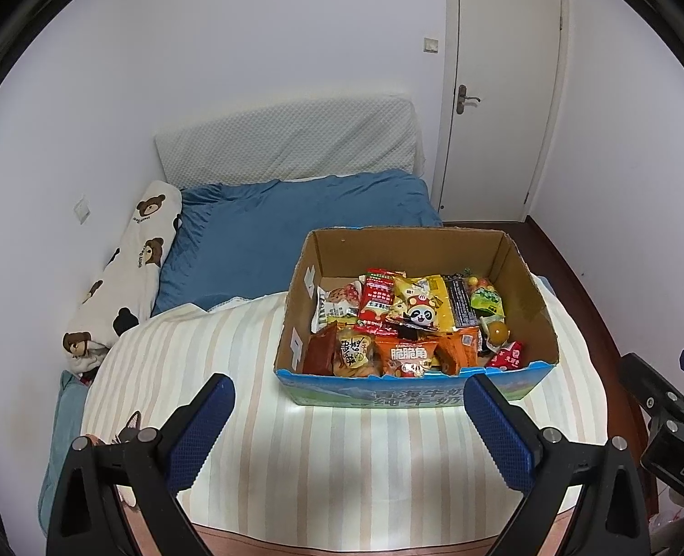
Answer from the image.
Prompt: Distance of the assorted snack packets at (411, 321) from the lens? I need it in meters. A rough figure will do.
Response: 0.35 meters.

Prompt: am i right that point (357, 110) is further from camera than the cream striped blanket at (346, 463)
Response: Yes.

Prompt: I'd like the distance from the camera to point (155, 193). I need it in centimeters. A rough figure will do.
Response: 116 centimeters.

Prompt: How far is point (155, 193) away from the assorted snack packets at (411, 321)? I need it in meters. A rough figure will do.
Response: 1.40 meters.

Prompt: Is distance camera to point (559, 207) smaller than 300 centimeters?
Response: Yes.

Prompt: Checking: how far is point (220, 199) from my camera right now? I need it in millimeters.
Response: 1372 millimeters.

